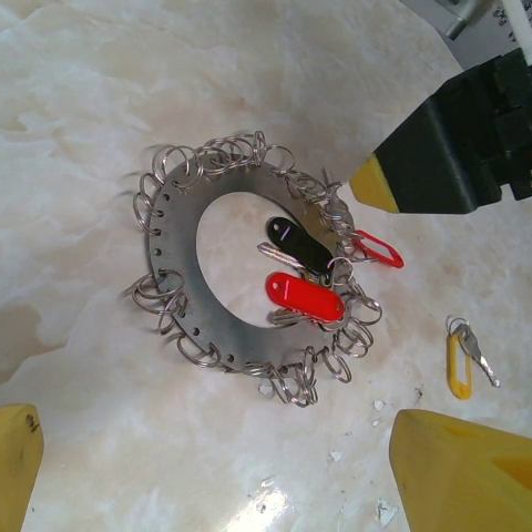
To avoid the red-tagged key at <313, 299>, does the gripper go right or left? left
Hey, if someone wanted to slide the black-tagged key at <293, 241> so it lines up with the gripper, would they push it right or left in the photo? left
